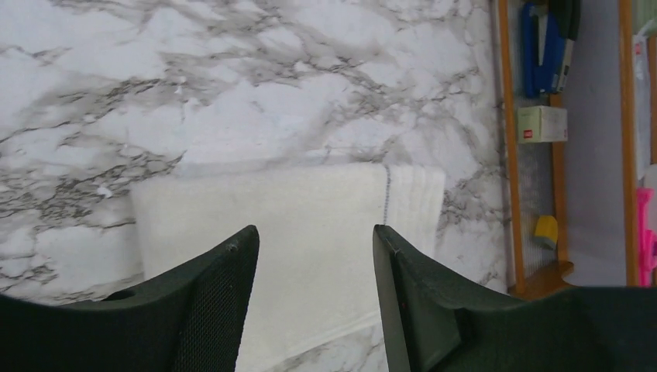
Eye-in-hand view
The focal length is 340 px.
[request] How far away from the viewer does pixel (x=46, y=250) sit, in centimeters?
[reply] Roughly 20.0 cm
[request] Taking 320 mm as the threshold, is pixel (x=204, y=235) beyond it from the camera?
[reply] No
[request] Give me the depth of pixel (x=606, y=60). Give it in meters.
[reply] Roughly 0.533 m
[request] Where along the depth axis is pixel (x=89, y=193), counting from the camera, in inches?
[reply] Roughly 8.4 in
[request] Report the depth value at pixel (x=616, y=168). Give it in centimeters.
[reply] Roughly 55.9 cm
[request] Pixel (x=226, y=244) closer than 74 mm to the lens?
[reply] No
